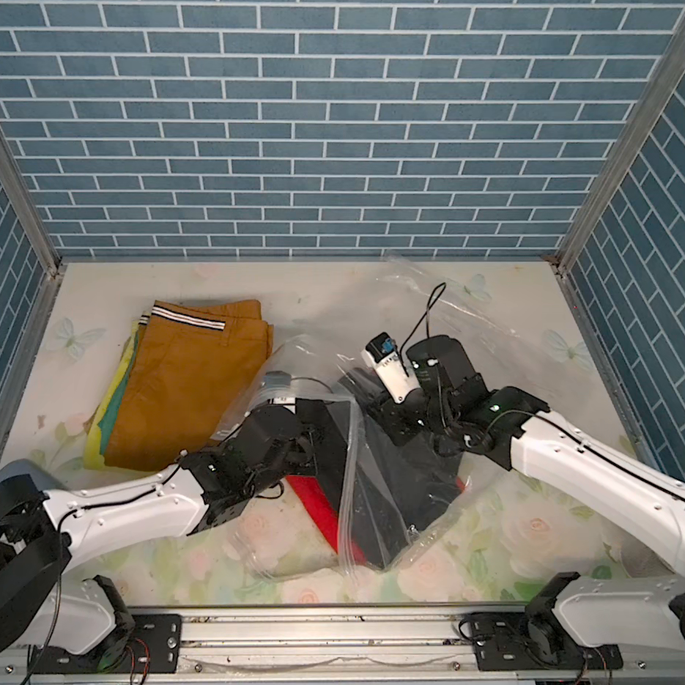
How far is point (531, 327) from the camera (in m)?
1.111
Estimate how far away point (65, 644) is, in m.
0.592
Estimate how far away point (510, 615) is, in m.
0.773
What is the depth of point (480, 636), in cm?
75.5
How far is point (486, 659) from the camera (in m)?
0.740
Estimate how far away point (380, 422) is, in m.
0.796
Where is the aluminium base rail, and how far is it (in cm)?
(260, 659), 74.4 cm
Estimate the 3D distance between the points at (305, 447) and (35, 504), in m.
0.301
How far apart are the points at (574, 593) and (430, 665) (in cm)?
23.3
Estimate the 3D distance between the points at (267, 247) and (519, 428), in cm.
79.3
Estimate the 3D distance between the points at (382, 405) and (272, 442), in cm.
17.7
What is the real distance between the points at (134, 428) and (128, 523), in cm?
35.6
